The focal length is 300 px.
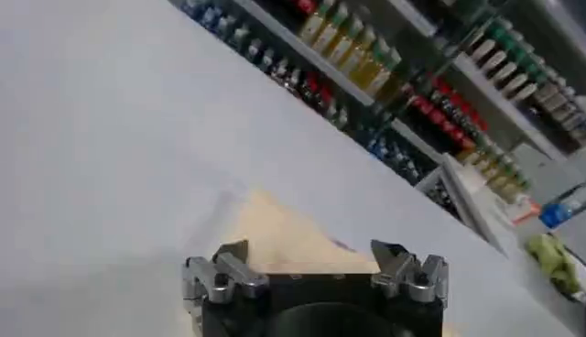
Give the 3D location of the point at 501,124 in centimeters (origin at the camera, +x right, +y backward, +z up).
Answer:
(117.1, -169.2, 27.3)

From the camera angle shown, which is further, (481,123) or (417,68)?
(481,123)

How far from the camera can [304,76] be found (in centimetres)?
140.7

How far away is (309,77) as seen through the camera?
54.31 inches

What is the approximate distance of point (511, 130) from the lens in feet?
5.62

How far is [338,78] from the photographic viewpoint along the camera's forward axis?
50.80 inches

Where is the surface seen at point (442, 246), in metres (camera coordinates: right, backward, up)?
(0.275, -0.555, -0.137)

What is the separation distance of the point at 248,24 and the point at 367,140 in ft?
2.48

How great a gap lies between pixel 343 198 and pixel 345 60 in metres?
0.98

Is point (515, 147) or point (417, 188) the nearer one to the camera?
point (417, 188)

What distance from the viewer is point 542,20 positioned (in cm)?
129.2

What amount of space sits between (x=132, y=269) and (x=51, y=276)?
0.04m

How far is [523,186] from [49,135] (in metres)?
1.91

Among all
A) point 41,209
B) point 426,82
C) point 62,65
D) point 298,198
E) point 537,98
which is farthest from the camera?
point 537,98

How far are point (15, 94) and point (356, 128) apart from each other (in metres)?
1.25

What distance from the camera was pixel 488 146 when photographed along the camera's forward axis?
4.729 feet

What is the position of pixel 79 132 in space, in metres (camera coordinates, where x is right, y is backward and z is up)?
(-0.170, -0.237, 0.032)

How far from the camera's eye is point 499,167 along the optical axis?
1.49 m

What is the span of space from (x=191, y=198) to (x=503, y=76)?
1495 mm

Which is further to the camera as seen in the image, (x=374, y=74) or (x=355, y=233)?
(x=374, y=74)

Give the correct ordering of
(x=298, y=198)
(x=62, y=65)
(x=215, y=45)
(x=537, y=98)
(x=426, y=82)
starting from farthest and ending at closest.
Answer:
(x=537, y=98), (x=426, y=82), (x=215, y=45), (x=298, y=198), (x=62, y=65)

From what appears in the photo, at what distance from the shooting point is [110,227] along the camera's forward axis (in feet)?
0.67

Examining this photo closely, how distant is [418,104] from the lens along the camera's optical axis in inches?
53.18
